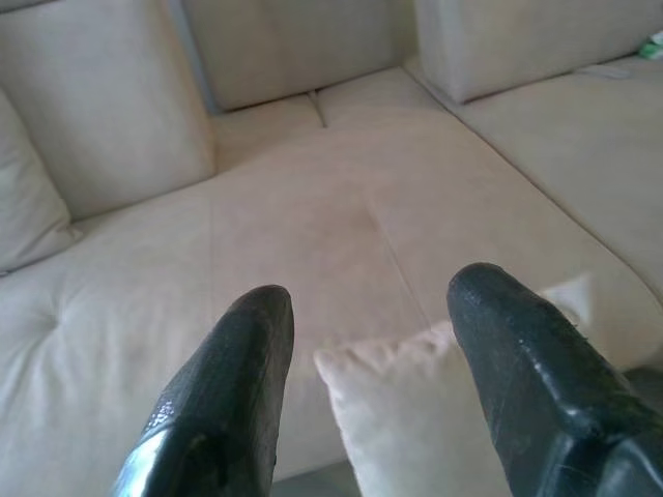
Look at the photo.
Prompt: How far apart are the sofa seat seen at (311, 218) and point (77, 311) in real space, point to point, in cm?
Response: Approx. 41cm.

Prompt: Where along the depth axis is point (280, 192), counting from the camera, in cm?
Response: Approx. 80cm.

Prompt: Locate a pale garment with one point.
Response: No pale garment in this image.

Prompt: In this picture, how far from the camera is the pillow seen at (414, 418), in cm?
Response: Approx. 35cm.

